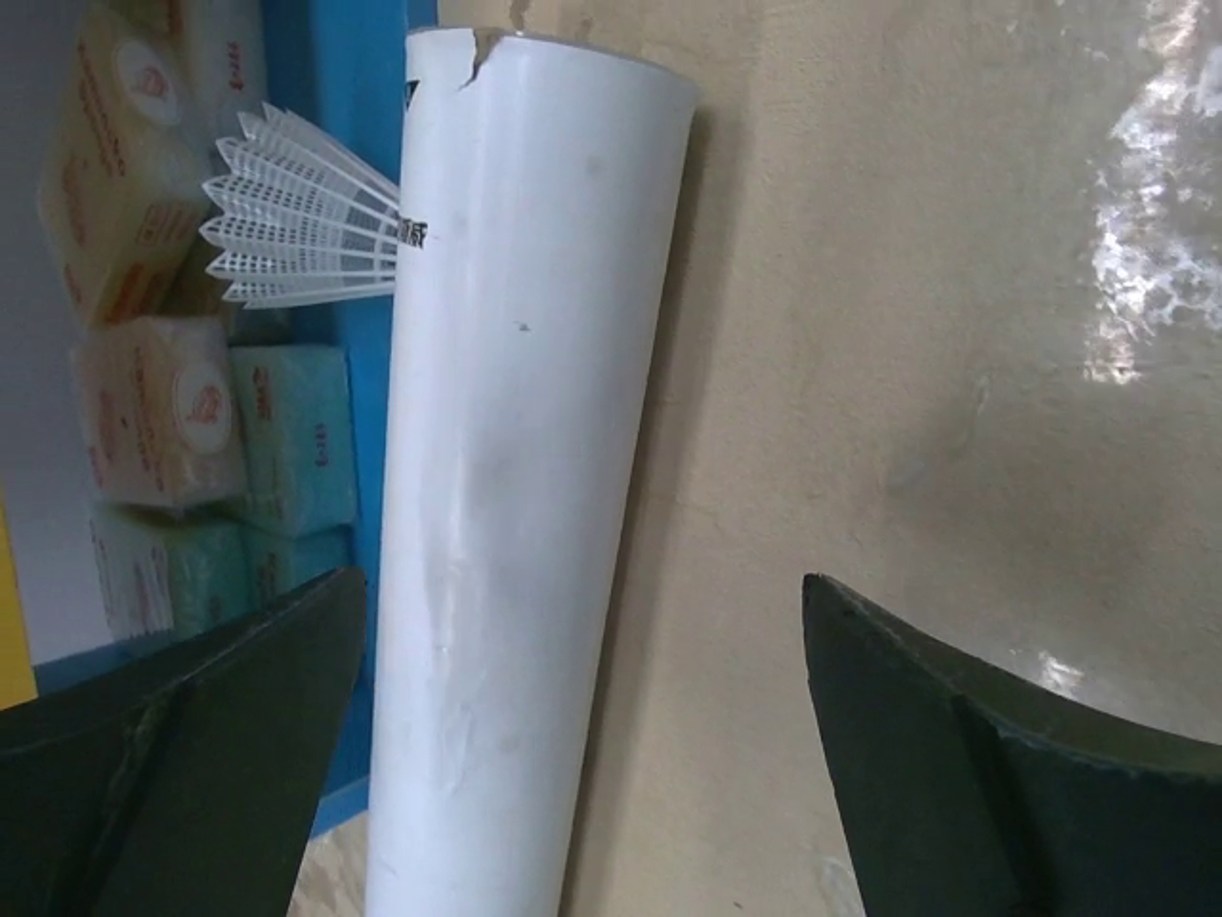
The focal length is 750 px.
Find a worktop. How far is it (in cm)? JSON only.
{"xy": [917, 287], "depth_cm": 15.8}
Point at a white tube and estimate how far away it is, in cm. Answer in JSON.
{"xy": [516, 478], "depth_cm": 16.9}
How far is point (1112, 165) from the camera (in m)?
0.133
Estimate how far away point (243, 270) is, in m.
0.214
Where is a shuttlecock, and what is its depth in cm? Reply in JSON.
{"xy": [294, 209], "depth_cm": 20.9}
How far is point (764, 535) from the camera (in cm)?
19.2
